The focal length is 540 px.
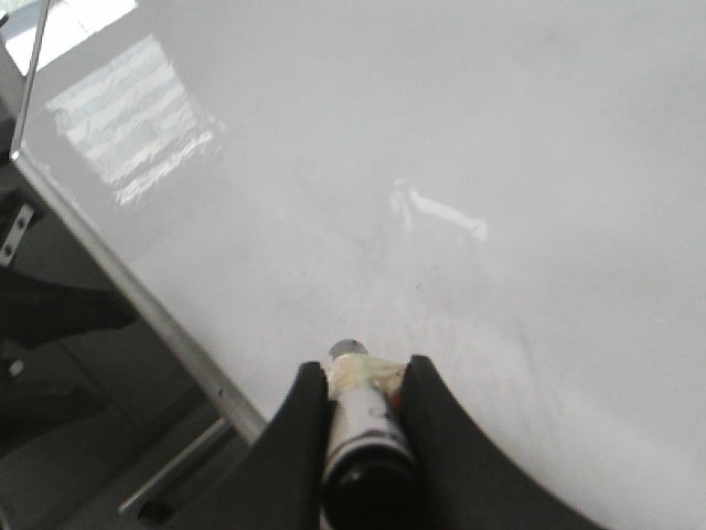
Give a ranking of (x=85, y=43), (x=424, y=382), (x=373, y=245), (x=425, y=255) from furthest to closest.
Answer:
(x=85, y=43) > (x=373, y=245) > (x=425, y=255) > (x=424, y=382)

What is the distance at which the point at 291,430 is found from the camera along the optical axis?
3.38 inches

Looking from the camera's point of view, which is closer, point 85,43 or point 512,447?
point 512,447

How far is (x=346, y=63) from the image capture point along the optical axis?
1.032 feet

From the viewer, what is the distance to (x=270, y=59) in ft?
1.185

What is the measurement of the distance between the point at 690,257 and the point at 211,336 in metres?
0.303

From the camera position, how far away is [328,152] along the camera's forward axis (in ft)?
1.054

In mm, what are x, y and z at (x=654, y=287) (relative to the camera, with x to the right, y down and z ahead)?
(111, 13, 204)

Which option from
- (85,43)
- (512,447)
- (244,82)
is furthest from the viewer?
(85,43)

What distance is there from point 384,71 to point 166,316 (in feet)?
0.862

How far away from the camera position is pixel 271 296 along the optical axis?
13.65 inches

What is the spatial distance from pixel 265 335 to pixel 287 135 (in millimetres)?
129

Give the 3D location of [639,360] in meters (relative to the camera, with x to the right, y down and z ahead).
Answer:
(0.107, 0.040, 0.206)

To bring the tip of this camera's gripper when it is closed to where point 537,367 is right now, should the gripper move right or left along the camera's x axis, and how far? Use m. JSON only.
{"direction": "right", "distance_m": 0.076}

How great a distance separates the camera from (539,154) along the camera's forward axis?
235 millimetres

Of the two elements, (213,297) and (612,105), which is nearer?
(612,105)

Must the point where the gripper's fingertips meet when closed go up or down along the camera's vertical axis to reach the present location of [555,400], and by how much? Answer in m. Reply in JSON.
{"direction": "down", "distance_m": 0.029}

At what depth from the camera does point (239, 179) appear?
1.238ft

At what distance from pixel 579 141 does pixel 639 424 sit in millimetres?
113

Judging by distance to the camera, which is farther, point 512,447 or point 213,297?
point 213,297

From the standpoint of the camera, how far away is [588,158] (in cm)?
22.2

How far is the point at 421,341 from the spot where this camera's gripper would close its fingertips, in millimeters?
156

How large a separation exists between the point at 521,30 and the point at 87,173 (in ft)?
1.506

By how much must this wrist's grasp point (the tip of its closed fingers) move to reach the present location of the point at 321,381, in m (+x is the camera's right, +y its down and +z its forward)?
(-0.008, -0.007, -0.012)

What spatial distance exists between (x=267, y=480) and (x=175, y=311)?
1.236 ft

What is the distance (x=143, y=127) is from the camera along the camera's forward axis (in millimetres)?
474

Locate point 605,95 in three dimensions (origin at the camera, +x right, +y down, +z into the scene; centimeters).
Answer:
(10.0, -6.4, 21.9)
